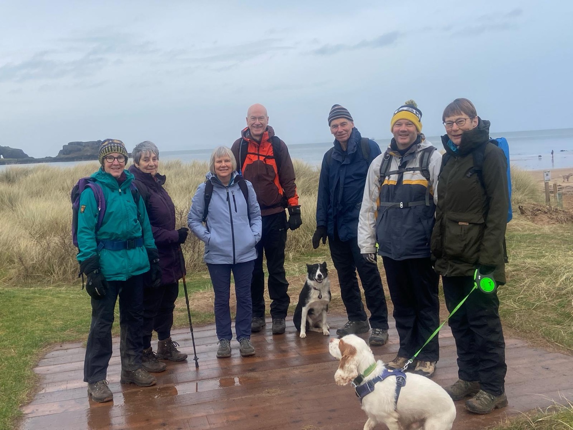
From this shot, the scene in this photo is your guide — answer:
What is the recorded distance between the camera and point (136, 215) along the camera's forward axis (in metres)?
3.88

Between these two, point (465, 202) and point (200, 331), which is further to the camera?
point (200, 331)

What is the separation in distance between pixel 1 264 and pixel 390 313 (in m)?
6.79

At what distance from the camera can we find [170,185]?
51.6 ft

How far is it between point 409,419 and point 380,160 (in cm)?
196

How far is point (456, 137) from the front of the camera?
3.27 metres

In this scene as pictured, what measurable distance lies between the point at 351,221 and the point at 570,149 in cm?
6074

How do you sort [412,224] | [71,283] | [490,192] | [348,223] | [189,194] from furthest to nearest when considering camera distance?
1. [189,194]
2. [71,283]
3. [348,223]
4. [412,224]
5. [490,192]

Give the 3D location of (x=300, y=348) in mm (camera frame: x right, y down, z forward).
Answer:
(129, 1236, 4613)

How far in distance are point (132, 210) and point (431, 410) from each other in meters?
2.51

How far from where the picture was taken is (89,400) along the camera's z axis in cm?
370

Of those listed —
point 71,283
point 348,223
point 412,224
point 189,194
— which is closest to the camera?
point 412,224

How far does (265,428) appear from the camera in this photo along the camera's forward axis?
3145 millimetres

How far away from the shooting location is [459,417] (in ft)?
10.4

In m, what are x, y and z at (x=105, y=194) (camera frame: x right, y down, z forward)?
(-1.34, -0.15, 3.68)

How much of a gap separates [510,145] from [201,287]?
79553 millimetres

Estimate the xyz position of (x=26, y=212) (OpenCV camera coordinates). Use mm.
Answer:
(-6174, -69, 11844)

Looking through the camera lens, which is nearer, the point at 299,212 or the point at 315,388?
the point at 315,388

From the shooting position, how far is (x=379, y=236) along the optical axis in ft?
12.8

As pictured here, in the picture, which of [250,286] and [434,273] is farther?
[250,286]

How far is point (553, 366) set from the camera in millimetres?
3846

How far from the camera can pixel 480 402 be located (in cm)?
320

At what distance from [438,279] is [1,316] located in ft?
16.3
